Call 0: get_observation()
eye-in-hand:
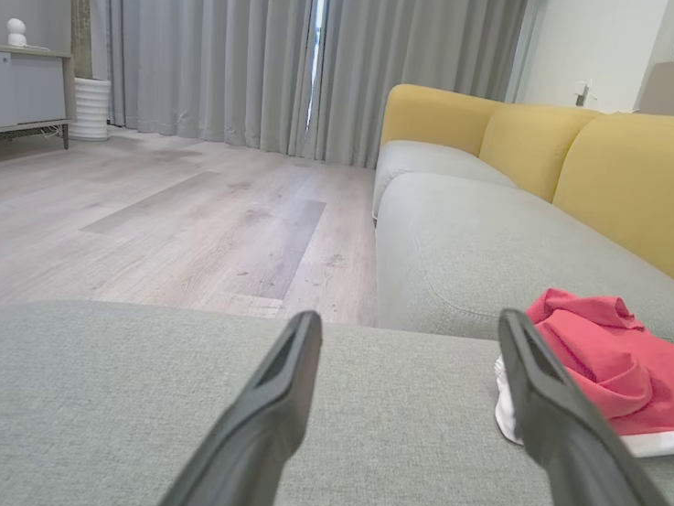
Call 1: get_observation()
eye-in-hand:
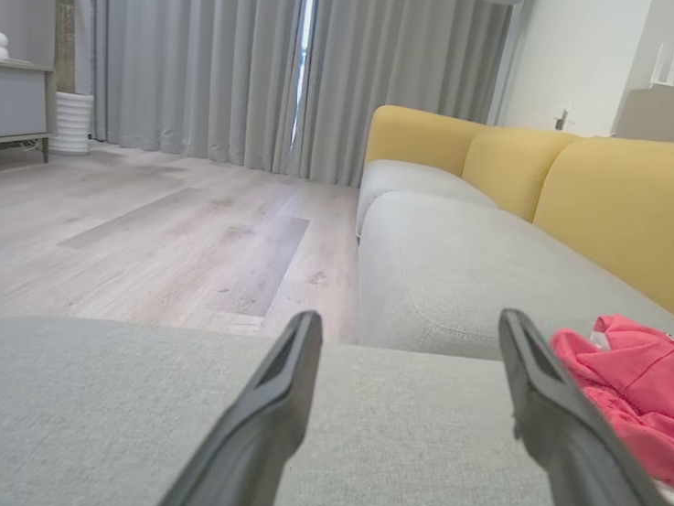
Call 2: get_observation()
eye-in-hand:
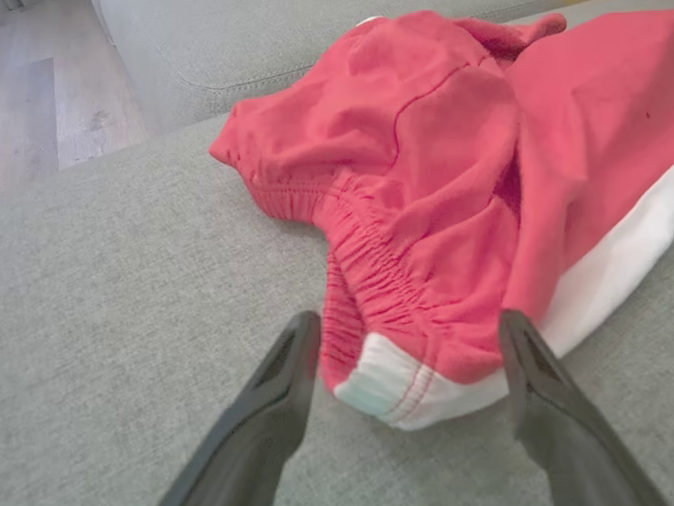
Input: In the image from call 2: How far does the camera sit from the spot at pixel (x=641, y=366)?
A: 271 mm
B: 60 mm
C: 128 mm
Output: C
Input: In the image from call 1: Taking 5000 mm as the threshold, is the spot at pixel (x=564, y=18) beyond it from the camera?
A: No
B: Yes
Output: A
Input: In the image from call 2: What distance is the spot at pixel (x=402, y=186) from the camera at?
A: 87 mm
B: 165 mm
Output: B
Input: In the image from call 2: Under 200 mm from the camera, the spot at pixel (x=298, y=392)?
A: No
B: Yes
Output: B
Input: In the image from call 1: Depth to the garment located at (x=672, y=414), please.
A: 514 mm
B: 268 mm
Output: B
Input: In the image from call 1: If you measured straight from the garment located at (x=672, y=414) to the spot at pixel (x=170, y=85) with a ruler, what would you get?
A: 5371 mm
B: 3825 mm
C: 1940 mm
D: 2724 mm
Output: B
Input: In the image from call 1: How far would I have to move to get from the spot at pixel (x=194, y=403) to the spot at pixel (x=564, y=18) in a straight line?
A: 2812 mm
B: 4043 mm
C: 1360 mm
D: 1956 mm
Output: A
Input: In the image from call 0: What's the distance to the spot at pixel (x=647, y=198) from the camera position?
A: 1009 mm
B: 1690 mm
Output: A
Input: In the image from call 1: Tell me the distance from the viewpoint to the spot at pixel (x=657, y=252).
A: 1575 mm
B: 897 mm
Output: B
